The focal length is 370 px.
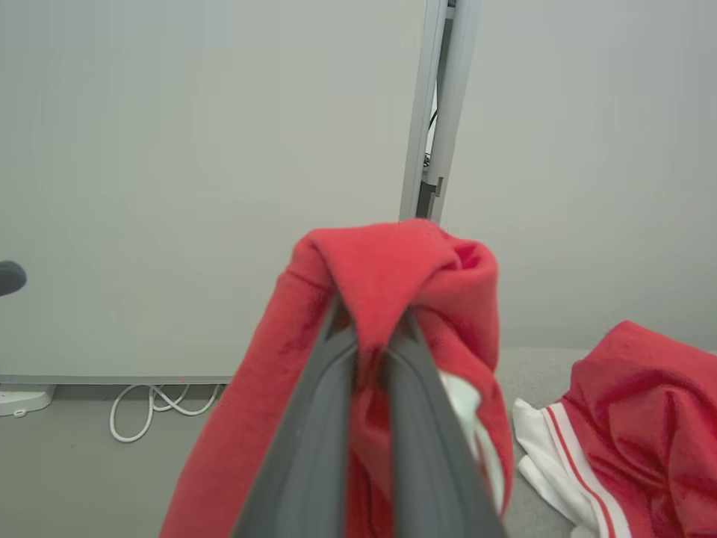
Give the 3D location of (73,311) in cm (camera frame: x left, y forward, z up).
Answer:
(50.5, 65.5, -7.5)

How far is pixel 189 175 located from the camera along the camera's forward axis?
579 millimetres

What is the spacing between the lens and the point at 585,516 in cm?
22.2

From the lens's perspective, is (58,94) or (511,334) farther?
(511,334)

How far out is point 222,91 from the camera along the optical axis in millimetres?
534

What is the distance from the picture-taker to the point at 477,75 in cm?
55.2

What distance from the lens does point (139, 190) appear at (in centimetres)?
58.1

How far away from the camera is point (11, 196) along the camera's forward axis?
0.56 meters

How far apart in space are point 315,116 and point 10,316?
0.64m

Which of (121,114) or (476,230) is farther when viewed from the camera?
(476,230)

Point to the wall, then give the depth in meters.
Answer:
(122, 150), 0.554 meters

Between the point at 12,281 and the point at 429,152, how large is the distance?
1.898 feet

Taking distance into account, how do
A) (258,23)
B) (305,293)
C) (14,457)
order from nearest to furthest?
(305,293) → (258,23) → (14,457)

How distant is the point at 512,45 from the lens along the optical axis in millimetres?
536

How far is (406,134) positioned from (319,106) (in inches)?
5.63

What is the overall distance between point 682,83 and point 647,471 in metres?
0.68

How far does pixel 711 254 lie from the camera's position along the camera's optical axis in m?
0.73

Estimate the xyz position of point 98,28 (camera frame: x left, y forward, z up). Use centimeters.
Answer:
(35.1, 48.7, 32.6)
